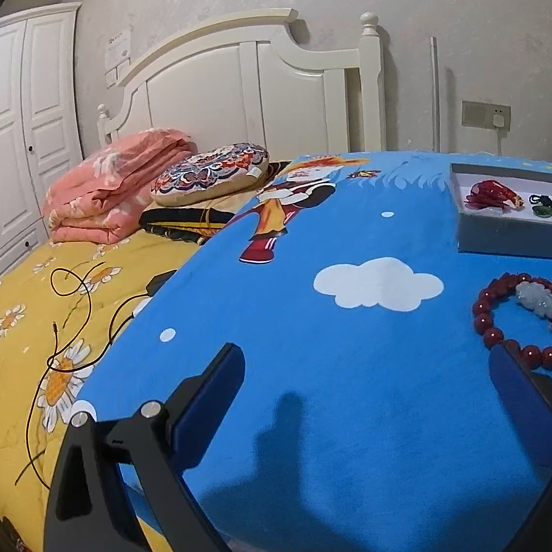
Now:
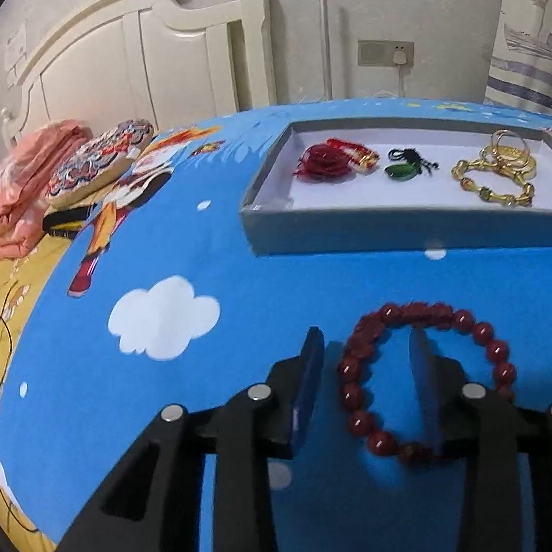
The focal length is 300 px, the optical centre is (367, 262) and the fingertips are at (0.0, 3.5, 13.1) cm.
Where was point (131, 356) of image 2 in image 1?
[357, 309]
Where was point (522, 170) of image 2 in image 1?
out of view
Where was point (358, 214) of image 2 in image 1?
[540, 227]
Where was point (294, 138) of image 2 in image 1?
[454, 176]
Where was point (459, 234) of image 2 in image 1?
out of view
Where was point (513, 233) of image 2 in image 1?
out of view
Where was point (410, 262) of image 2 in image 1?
out of view
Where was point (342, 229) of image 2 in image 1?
[523, 239]
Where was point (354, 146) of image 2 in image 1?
[504, 188]
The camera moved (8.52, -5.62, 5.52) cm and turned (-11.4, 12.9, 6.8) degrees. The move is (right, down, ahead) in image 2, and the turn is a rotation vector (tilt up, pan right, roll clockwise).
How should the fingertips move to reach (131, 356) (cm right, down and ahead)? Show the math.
In image 1: (357, 309)
Lens distortion: too large to triangulate
Depth by eye ≈ 12.3 cm
Right of the camera ≈ -13.2 cm
Down from the camera ≈ 5.3 cm
Offset = (right, down, depth) − fingertips = (-13.2, 5.3, 12.3) − (0.0, 3.5, 13.1) = (-13.2, 1.8, -0.8) cm
Between the fingers? no
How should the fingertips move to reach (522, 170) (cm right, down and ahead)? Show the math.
In image 1: out of view, so can't triangulate
Depth by eye ≈ 24.7 cm
Right of the camera ≈ 14.7 cm
Down from the camera ≈ -8.7 cm
Offset = (right, down, depth) − fingertips = (14.7, -8.7, 24.7) − (0.0, 3.5, 13.1) = (14.7, -12.2, 11.6) cm
Between the fingers? no
